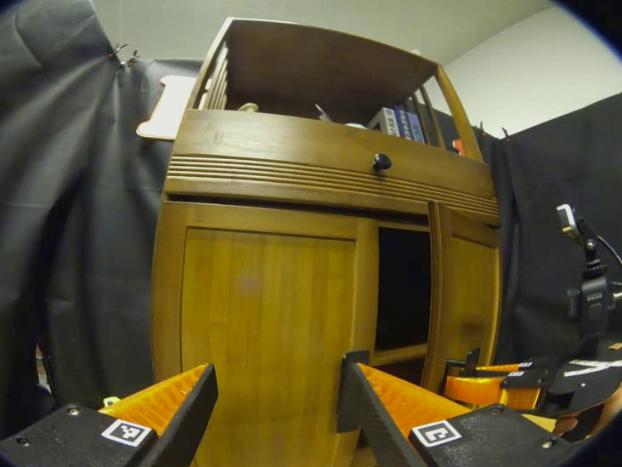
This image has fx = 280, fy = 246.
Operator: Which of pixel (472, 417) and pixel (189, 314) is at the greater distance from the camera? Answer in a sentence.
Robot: Of pixel (472, 417) and pixel (189, 314), the camera is farther from pixel (189, 314).
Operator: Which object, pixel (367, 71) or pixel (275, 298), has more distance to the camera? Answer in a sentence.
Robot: Of pixel (367, 71) and pixel (275, 298), the camera is farther from pixel (367, 71).
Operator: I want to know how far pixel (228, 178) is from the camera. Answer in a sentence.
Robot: The camera sees pixel (228, 178) at a depth of 27.6 cm.
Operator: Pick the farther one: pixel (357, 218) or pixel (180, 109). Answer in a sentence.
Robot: Seen from the camera, of pixel (357, 218) and pixel (180, 109) the further one is pixel (180, 109).
